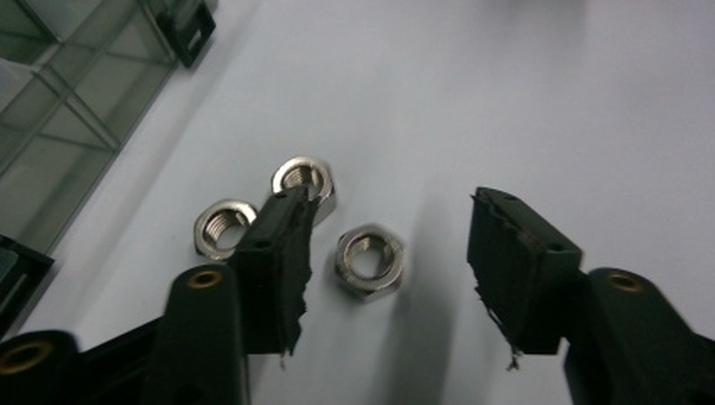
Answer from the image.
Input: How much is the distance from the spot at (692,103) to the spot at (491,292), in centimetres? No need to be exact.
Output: About 14 centimeters, straight-line.
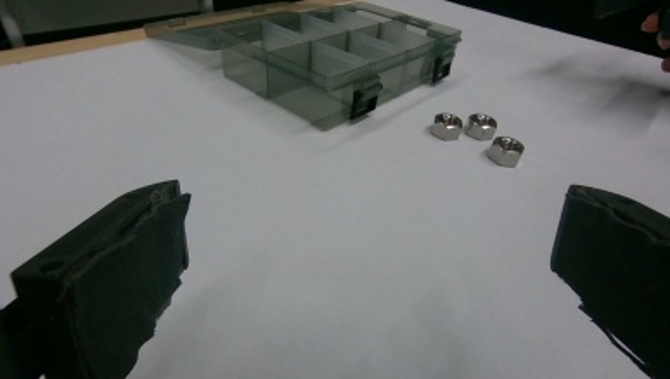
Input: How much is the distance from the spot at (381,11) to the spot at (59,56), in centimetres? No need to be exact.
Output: About 32 centimeters, straight-line.
